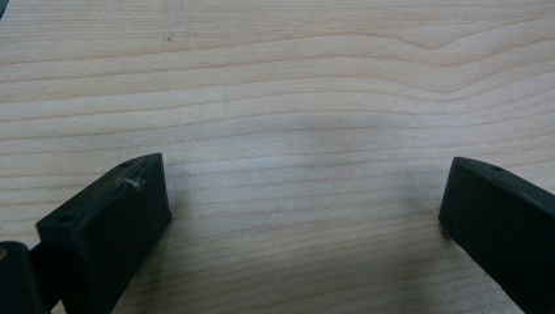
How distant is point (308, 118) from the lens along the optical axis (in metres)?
0.114

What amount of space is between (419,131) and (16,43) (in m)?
0.182

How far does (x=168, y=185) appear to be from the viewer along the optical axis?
10.2 centimetres

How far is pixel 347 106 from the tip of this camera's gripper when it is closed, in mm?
34

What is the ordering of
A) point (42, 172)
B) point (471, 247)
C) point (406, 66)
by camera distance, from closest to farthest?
point (471, 247)
point (42, 172)
point (406, 66)

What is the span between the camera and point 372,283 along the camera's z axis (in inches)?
3.47

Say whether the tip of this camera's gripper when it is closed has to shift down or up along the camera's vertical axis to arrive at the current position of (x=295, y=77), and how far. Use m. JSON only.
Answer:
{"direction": "up", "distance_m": 0.042}

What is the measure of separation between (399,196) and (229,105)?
0.074 meters

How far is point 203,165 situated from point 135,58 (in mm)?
64

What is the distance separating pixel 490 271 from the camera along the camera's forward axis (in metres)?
0.068

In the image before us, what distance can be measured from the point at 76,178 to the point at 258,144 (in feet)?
0.222

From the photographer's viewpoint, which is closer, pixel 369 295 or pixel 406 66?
pixel 369 295

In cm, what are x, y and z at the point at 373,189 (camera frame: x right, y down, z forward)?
(3.4, 1.1, 10.1)

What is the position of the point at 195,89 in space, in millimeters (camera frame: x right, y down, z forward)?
(-35, -29, 120)

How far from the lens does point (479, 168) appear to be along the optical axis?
7.2 centimetres

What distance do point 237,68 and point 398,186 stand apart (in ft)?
0.268

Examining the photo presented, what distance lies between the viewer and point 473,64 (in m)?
0.126

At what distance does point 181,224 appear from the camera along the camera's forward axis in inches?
3.79

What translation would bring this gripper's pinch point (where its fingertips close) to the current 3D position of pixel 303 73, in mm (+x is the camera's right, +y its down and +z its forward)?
(1, -44, 10)

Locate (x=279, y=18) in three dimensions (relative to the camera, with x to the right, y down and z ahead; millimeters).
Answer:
(1, -67, 138)

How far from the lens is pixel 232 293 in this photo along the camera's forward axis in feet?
0.286

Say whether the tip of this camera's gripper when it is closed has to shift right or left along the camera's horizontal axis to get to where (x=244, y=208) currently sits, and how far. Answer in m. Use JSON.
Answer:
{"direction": "left", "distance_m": 0.021}

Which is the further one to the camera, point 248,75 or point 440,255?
point 248,75

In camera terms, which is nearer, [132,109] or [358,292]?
[358,292]

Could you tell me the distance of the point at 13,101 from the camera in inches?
4.60

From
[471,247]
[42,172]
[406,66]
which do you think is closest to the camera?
[471,247]
